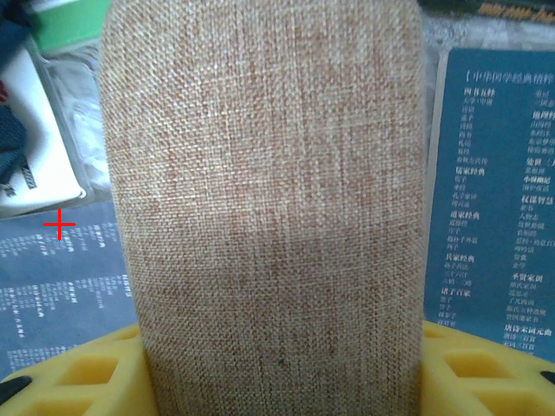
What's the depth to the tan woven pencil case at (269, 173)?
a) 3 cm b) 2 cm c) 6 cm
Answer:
c
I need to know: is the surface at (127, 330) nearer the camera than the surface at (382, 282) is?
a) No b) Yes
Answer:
a
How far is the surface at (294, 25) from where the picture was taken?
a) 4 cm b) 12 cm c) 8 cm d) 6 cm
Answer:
d
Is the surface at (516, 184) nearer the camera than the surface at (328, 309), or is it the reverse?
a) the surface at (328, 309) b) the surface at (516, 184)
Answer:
a
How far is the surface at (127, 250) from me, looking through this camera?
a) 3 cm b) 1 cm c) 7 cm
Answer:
c
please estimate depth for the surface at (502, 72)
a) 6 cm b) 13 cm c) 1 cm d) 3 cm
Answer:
b
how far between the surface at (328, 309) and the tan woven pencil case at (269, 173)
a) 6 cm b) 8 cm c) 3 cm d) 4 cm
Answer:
c
